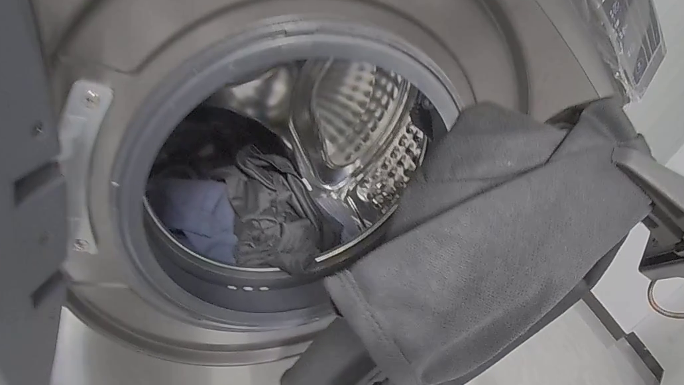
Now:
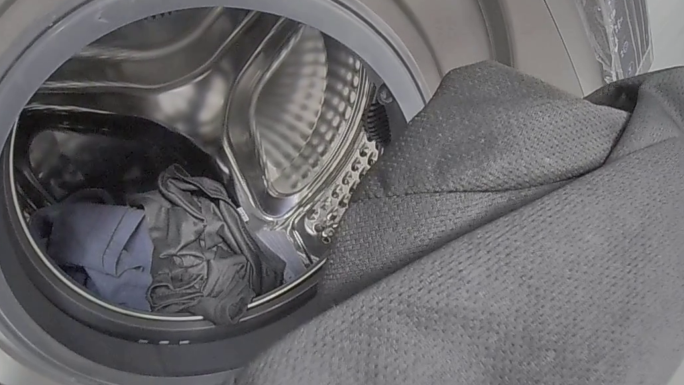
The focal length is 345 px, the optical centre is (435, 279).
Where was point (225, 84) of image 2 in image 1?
[288, 75]
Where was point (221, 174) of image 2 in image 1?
[286, 150]
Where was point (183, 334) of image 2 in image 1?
[264, 282]
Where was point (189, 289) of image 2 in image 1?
[266, 247]
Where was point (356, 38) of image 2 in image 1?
[407, 71]
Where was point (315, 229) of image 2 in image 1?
[366, 196]
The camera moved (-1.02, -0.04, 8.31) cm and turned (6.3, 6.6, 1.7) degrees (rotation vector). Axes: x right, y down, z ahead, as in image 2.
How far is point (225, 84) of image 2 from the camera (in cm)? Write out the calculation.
Same point in image 1: (288, 75)
Lens distortion: too large to triangulate
Estimated depth ≈ 33.4 cm
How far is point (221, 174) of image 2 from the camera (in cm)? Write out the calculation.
Same point in image 1: (286, 150)
Lens distortion: too large to triangulate
Estimated depth ≈ 40.6 cm
